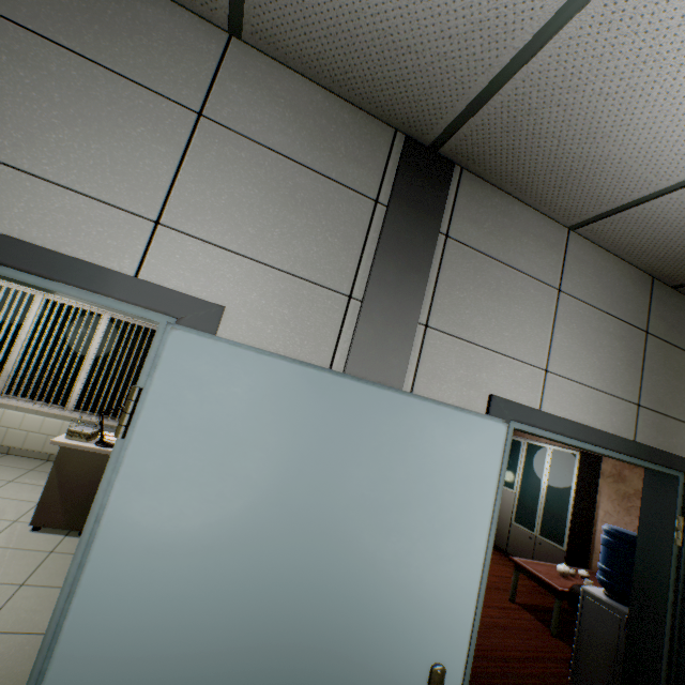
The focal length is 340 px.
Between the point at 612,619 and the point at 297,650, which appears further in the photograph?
the point at 612,619

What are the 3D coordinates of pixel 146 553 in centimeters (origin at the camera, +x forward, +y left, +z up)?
(111, 64, -69)

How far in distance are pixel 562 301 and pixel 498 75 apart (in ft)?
4.12

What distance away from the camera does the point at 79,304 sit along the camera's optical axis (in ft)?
18.1

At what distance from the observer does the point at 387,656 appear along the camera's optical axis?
129cm

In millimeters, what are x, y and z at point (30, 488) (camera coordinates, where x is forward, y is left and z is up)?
(4125, 3758, -1760)

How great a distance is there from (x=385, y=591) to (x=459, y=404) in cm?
87

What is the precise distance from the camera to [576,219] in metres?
1.96

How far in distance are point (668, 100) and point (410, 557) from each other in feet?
6.37

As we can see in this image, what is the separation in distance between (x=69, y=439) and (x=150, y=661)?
3.27 meters

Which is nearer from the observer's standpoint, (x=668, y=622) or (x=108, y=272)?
(x=108, y=272)

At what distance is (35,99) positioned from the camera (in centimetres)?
119

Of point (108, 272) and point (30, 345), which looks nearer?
point (108, 272)

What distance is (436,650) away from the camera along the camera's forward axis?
1.34 meters

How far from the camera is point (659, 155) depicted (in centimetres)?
145

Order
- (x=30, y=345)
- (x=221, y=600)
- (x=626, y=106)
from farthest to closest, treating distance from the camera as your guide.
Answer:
(x=30, y=345)
(x=626, y=106)
(x=221, y=600)

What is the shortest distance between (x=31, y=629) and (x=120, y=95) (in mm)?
3221

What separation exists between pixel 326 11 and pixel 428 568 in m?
2.14

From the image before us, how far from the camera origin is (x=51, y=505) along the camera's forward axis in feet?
11.0

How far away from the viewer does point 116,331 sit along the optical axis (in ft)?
18.6

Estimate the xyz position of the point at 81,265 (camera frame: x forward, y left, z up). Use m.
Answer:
(1.18, 0.90, 0.26)

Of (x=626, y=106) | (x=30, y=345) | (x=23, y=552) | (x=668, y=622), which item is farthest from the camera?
(x=30, y=345)

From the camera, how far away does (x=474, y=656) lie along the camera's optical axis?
3223mm
